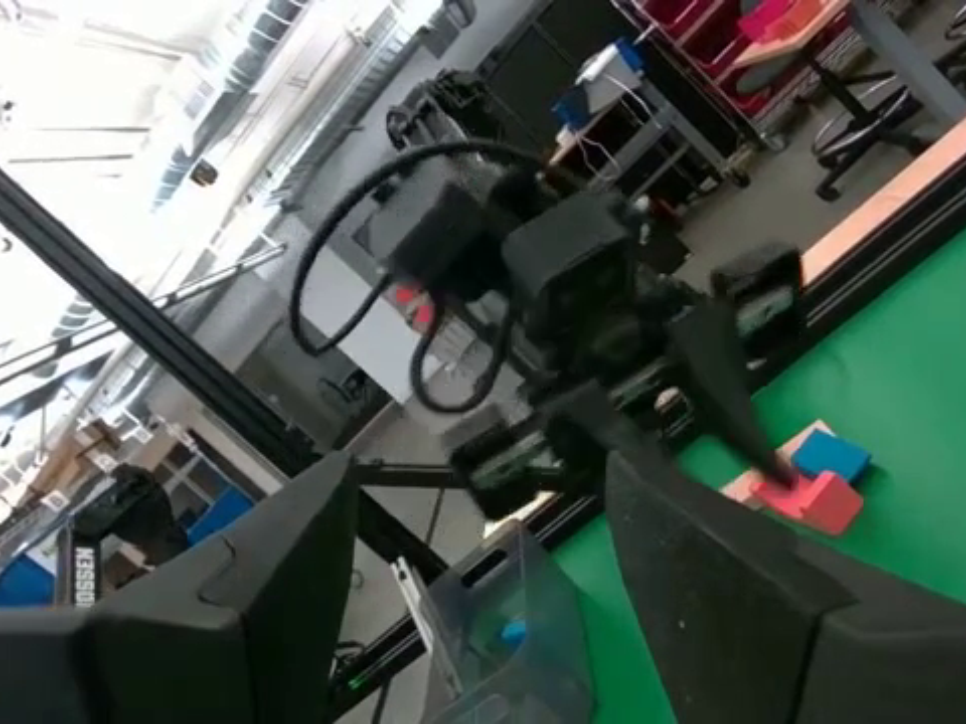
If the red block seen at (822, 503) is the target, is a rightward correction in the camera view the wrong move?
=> no
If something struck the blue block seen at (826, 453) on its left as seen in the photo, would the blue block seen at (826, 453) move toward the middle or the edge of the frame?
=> the edge
